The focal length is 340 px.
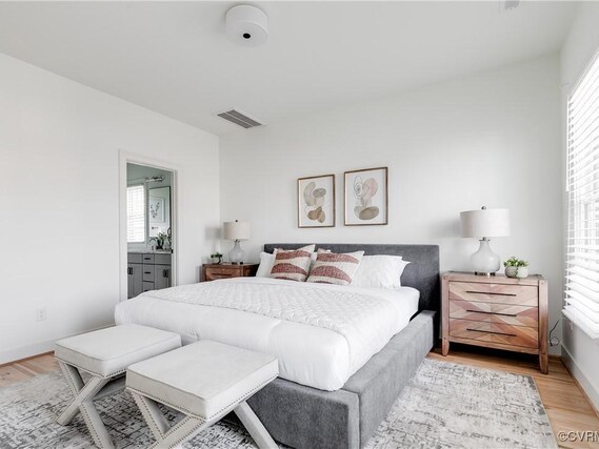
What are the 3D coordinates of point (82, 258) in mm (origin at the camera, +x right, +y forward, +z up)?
(-2206, 3402, -342)

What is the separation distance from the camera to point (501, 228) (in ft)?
9.55

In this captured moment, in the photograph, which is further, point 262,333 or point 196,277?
point 196,277

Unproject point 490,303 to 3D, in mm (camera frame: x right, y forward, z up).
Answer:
(1567, 2892, -651)

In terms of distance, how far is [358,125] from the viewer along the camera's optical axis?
159 inches

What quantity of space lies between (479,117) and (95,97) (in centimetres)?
390

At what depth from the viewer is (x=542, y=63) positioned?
313cm

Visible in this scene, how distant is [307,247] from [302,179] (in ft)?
3.14

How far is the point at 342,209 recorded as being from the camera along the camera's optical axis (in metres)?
4.11

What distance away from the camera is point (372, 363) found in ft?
6.28

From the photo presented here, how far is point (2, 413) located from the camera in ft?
6.61

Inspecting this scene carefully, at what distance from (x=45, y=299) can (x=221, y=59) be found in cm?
273

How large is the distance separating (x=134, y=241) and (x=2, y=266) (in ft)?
10.5

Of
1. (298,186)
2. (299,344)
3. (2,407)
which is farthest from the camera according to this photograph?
(298,186)

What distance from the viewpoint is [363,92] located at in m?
3.75

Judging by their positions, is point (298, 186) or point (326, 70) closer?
point (326, 70)

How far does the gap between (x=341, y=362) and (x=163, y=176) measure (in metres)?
4.89

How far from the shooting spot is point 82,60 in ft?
9.65

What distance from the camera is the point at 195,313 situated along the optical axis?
2.17m

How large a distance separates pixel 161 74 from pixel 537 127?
11.4ft

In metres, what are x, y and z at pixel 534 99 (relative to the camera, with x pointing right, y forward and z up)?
(2.10, 3.16, 1.12)

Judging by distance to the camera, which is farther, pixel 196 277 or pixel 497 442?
pixel 196 277

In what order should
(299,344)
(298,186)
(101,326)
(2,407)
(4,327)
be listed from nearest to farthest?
(299,344) < (2,407) < (4,327) < (101,326) < (298,186)
